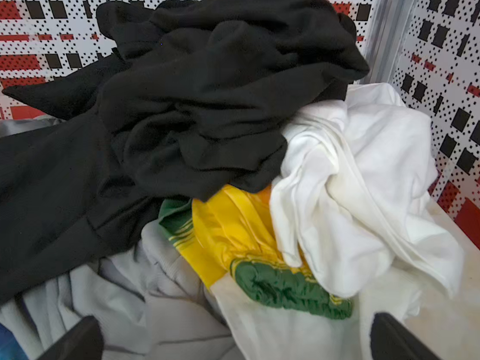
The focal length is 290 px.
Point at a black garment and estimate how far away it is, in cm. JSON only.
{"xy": [41, 201], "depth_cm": 19.2}
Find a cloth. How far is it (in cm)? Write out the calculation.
Pixel: (350, 197)
Opposite edges: (333, 100), (377, 277)
Span in the image = sqrt((377 - 333)^2 + (277 - 100)^2) = 182 px
True span ≈ 10.2 cm
Distance = focal length * true span / span in the image = 290 * 10.2 / 182 = 16.3 cm
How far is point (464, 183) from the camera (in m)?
0.336
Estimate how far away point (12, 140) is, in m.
0.243
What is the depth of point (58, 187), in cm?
19.8
